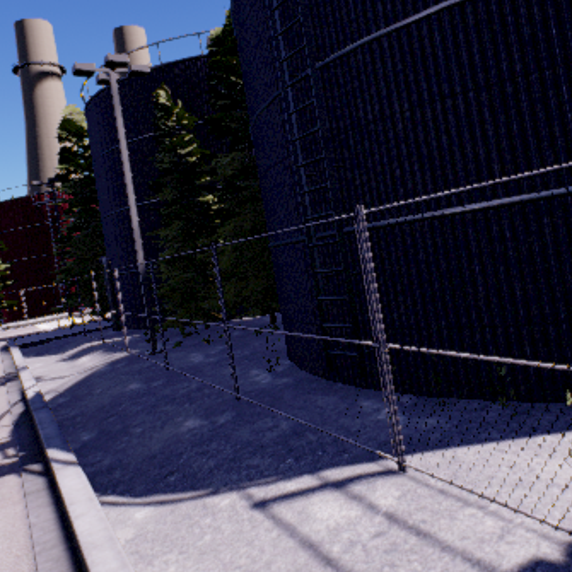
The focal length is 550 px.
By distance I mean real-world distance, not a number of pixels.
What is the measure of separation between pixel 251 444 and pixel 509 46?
277 inches

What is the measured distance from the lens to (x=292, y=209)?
11533 millimetres

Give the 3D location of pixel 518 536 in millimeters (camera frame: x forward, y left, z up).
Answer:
(4878, -2046, -2153)

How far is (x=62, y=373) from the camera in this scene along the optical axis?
2121cm

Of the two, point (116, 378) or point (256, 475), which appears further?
point (116, 378)

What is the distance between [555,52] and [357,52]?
3.29m

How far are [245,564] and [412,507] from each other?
5.82 ft

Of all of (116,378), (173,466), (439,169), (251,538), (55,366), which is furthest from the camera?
(55,366)

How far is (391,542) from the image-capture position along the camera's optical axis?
17.7 ft

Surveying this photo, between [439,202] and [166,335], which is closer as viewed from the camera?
[439,202]

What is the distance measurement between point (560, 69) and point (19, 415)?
44.6ft

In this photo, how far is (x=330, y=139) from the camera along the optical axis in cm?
984

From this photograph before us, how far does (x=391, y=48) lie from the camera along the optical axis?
8406 mm

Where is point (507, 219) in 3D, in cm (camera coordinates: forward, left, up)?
(768, -328, 100)

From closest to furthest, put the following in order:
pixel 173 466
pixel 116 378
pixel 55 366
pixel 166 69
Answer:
pixel 173 466 → pixel 116 378 → pixel 55 366 → pixel 166 69

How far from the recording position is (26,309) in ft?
176

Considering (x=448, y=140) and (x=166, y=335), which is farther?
(x=166, y=335)

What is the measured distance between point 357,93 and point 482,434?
5.76 meters

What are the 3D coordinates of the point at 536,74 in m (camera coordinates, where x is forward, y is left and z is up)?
(7.11, -3.55, 2.99)

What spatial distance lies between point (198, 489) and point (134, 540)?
3.52ft

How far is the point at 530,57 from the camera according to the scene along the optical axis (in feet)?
23.3

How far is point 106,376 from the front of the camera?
56.9ft

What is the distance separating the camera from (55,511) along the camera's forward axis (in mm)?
7762
